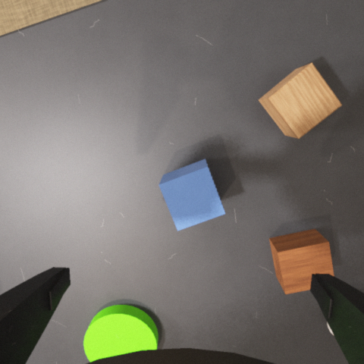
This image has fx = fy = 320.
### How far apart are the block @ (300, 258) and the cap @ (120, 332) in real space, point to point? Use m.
0.136m

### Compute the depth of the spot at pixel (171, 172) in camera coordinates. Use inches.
8.2in

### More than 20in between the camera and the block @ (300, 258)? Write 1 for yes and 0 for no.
0

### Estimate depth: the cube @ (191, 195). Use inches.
7.3in

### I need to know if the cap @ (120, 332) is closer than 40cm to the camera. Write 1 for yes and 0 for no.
1

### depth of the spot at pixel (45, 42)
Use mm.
198mm

